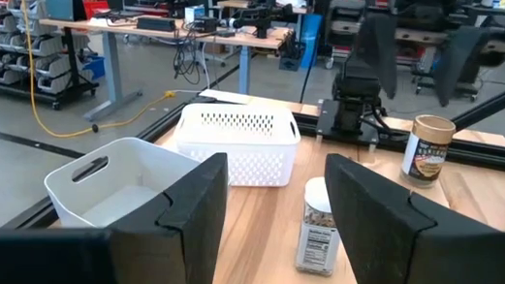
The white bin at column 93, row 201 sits 41 cm from the gripper's fingertips.
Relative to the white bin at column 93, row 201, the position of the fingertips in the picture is higher.
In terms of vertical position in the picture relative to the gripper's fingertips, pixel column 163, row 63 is further up.
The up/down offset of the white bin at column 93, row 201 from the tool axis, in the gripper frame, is 20 cm down.
